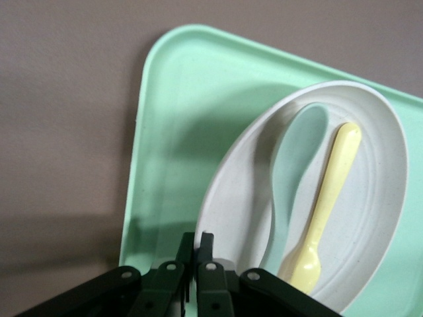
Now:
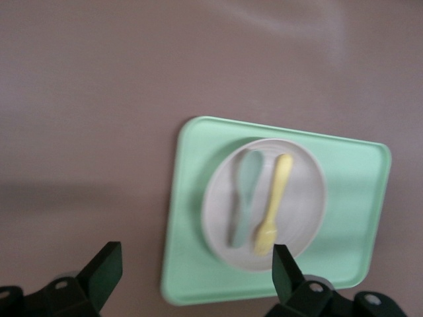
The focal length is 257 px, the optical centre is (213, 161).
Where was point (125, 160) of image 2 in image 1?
[5, 116]
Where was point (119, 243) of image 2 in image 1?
on the gripper
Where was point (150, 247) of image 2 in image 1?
hidden
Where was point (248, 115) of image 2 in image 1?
[282, 44]
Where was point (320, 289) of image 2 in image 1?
on the gripper
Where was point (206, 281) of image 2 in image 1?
out of view
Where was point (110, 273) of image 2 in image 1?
on the gripper
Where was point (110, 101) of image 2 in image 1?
out of view
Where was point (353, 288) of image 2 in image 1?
out of view
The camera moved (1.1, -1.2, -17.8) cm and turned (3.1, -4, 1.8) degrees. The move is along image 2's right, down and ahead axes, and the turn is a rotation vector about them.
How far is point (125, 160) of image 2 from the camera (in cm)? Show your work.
Same point in image 1: (5, 116)
Lens distortion: small
Corrected for the turn = (5, 116) rotated by (-3.1, 4, -1.8) degrees = (33, 138)
Disparity in x = 33 − 125 = -92 px
Pixels from centre = 33 − 213 = -180 px
Depth = (focal length × move right − pixels from centre × move ahead) ÷ disparity = (257 × 1.1 − (-180) × (-17.8)) ÷ (-92) = (282.7 − 3204) ÷ (-92) = -2921.3 ÷ (-92) = 31.8 cm
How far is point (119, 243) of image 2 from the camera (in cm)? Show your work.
Same point in image 1: it moves with the camera, so can't triangulate
Estimated depth ≈ 14.7 cm
